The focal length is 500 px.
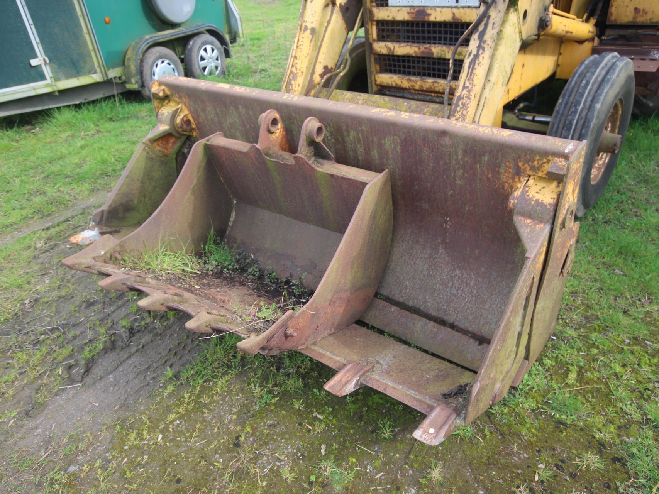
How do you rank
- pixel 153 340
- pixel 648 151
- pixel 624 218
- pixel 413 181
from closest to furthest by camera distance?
1. pixel 413 181
2. pixel 153 340
3. pixel 624 218
4. pixel 648 151

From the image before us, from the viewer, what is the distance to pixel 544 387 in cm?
244

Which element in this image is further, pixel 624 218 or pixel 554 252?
pixel 624 218

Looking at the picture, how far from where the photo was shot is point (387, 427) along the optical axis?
229 centimetres

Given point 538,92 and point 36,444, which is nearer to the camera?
point 36,444

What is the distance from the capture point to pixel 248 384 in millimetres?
2546

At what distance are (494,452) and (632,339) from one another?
1.13 meters

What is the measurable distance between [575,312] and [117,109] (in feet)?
18.8

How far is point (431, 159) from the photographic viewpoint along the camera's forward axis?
2179mm

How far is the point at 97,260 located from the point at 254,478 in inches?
50.3

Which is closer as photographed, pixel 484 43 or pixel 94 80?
pixel 484 43

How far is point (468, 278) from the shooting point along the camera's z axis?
235cm

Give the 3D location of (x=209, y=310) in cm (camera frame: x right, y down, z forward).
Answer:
(-55, 29, 229)

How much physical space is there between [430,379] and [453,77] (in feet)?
5.92

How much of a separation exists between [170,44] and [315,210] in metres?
5.30

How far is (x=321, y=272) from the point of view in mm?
2650

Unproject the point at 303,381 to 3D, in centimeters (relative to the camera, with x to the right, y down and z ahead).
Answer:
(-13, 68, 254)

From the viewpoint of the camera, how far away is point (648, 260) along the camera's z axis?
127 inches

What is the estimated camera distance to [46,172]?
16.5 feet

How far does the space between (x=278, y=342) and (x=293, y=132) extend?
1.14 metres

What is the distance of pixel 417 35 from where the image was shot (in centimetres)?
297

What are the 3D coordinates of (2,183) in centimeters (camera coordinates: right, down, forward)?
(-321, -62, 488)

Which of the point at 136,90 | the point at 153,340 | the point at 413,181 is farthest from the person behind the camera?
the point at 136,90
